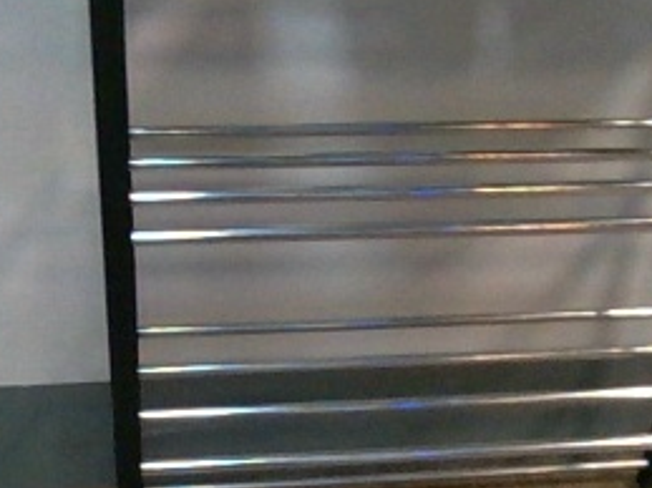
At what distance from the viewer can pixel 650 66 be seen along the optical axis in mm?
856

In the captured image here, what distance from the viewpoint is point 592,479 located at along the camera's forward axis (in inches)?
37.45

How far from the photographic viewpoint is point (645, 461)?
3.102 feet

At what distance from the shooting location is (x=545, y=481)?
3.112 ft
